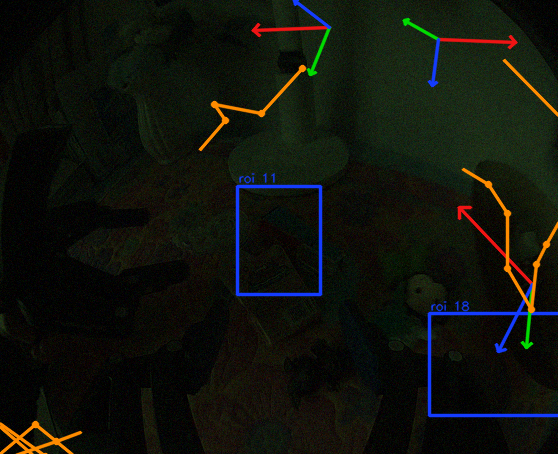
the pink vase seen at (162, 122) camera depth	0.237m
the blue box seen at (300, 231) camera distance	0.166m
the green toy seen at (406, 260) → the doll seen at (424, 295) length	0.037m
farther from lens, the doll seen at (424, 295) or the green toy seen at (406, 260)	the green toy
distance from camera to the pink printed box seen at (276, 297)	0.127m
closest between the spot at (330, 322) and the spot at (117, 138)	the spot at (330, 322)
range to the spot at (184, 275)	0.146m
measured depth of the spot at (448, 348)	0.110m
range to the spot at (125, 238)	0.213m
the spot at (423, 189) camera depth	0.207m
